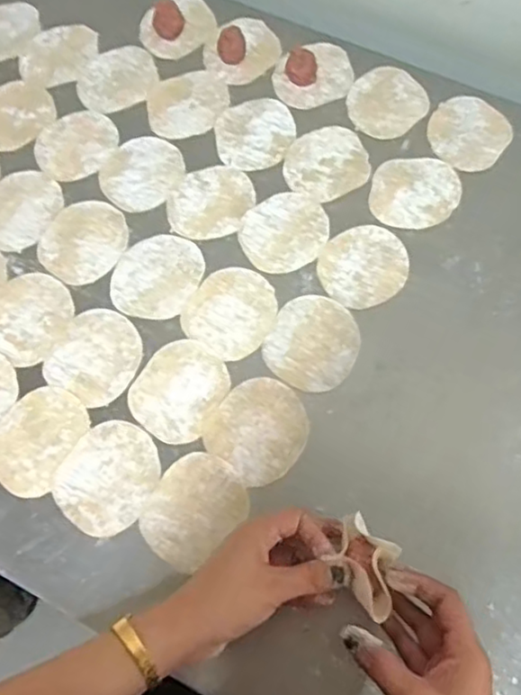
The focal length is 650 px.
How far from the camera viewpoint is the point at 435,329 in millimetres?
550

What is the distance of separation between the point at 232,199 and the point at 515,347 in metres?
0.287

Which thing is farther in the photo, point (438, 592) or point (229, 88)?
point (229, 88)

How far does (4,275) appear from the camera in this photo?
59.3 cm

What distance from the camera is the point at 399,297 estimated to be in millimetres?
565

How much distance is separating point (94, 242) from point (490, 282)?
1.175ft

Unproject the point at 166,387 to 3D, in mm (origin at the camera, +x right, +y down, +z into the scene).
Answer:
(-78, 33, 545)

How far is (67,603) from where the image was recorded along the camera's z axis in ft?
1.604

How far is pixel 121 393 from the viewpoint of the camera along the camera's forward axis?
0.549 m

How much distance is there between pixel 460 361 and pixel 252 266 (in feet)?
0.654

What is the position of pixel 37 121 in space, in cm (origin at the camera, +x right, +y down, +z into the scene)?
(-22.2, -22.5, 66.1)

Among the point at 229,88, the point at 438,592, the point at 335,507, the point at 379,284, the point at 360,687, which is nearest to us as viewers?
the point at 438,592

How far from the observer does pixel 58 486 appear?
20.38 inches

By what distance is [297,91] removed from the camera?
66.2cm

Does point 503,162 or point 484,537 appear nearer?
point 484,537

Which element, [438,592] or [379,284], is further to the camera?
[379,284]

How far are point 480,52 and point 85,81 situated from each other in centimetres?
40.2

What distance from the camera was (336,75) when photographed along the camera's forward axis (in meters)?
0.662

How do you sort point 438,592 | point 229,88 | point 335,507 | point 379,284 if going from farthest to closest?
point 229,88 → point 379,284 → point 335,507 → point 438,592

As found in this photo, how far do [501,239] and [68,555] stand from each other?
1.479 ft

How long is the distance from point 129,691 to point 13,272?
0.375 metres

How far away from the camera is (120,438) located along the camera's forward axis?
0.532 metres

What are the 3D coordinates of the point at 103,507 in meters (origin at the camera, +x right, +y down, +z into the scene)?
(-0.121, 0.124, 0.511)
